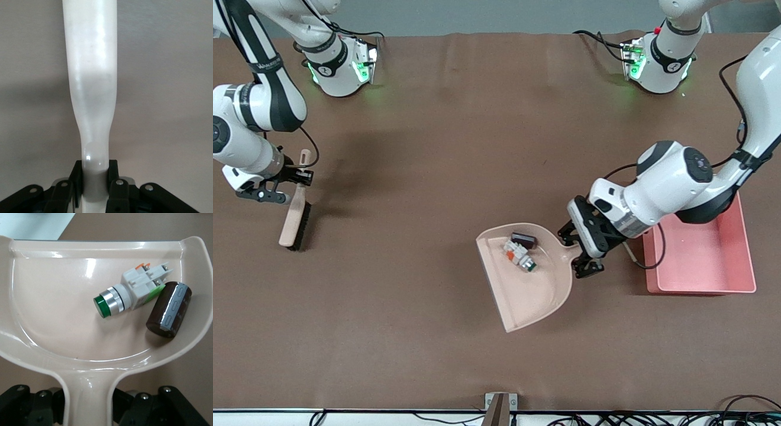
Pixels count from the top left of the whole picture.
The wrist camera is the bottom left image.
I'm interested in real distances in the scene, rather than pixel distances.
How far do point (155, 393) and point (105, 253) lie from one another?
0.261 m

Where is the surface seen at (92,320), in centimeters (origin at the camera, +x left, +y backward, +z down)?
(1.6, -19.2, 0.2)

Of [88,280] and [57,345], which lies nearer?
[57,345]

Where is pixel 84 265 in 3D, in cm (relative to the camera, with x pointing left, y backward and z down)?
(2.6, -21.1, -6.7)

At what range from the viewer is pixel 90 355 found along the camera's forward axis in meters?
0.178

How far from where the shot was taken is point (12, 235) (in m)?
0.654

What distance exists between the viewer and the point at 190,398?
30.7 cm

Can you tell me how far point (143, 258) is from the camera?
8.47 inches

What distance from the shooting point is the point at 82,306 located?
0.198 m

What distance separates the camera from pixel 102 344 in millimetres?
184

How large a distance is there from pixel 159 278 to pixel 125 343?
80mm

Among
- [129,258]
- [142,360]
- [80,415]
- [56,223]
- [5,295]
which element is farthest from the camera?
[56,223]

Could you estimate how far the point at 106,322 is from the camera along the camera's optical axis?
19.2 cm

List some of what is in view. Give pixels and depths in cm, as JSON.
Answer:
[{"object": "dark cylinder", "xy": [169, 308], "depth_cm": 17.1}, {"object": "white block", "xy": [136, 290], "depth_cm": 17.8}]

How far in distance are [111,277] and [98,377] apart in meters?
0.123

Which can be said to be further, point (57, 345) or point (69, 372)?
point (57, 345)

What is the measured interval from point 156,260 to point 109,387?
0.165 m

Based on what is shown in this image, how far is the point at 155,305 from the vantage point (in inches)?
7.27
